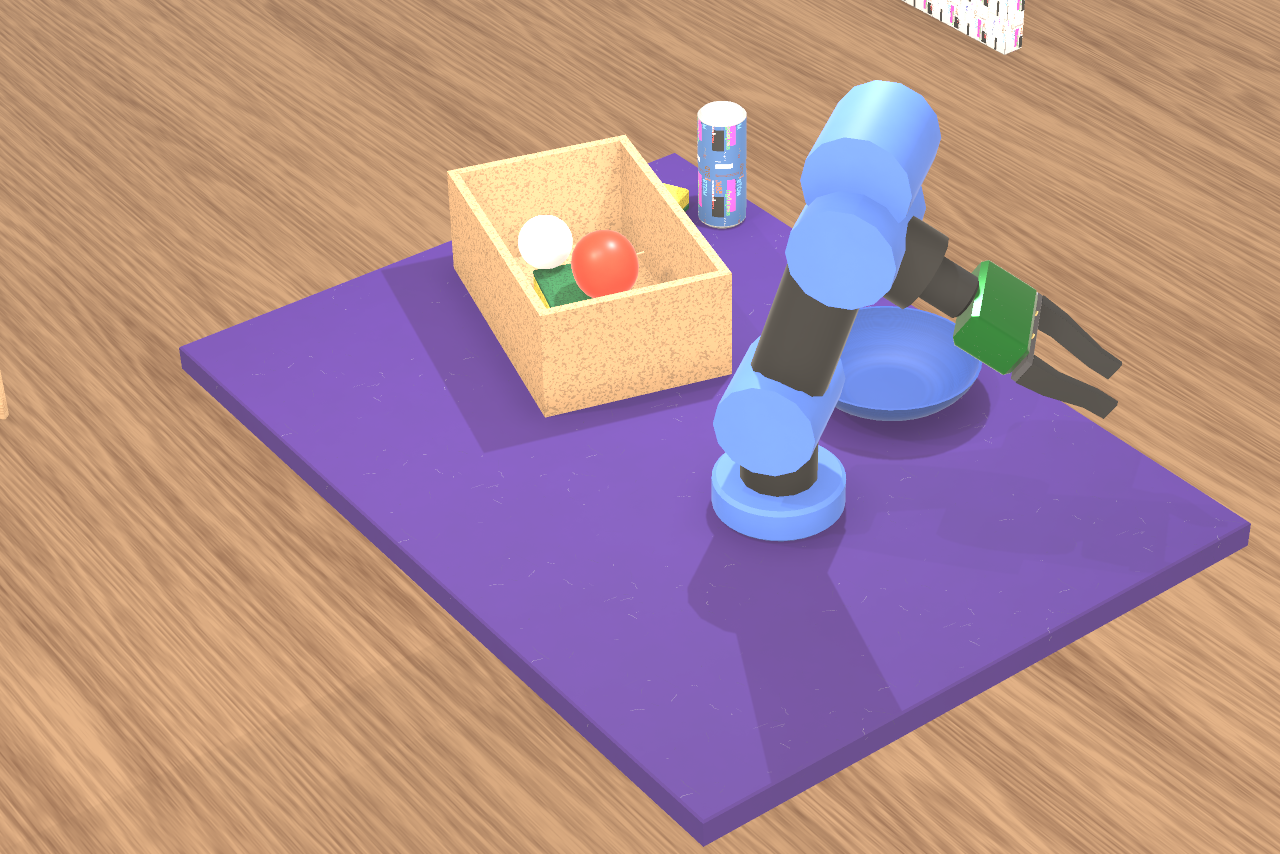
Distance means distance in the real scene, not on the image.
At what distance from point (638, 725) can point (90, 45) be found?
10.691 feet

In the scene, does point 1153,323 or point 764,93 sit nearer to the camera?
point 1153,323

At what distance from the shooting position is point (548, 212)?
2.831 m

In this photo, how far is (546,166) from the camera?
9.179ft

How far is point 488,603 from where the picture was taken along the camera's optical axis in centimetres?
237.6

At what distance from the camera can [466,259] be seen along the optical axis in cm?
277.4

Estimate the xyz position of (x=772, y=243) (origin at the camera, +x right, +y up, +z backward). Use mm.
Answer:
(144, 200, -2866)

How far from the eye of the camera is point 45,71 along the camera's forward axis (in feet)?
16.623

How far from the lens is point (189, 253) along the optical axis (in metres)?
4.518

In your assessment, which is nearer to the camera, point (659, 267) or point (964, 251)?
point (659, 267)

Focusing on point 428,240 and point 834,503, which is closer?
point 834,503

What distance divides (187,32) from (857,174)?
127.12 inches

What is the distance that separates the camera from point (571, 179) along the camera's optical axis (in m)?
2.818

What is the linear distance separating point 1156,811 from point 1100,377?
97.7cm

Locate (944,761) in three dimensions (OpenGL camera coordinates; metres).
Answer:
(0.399, -0.439, -3.456)

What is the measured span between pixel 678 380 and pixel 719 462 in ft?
0.600

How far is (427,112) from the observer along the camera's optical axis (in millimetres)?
4906
